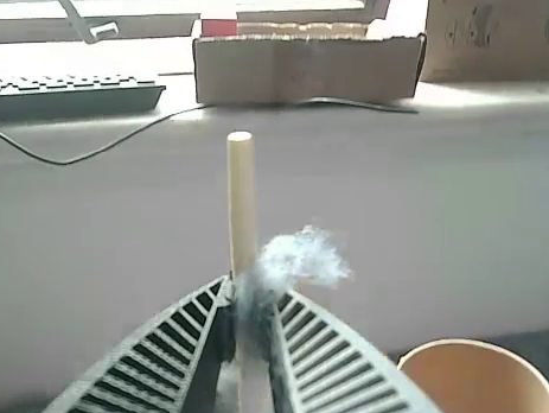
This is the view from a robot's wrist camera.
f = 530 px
the spot at pixel (491, 93) camera distance (mm) ... 487
distance to the spot at pixel (368, 269) minus distance to the spot at pixel (176, 160) (mm) ... 103
the spot at pixel (30, 402) camera depth (mm) ... 512
depth order the spot at pixel (30, 39) vs the spot at pixel (447, 318) - farther ... spot at pixel (30, 39)
point-to-point distance the spot at pixel (491, 93)–the spot at pixel (176, 160) (mm) ... 286
estimated depth of the spot at pixel (479, 31) (mm) ... 501
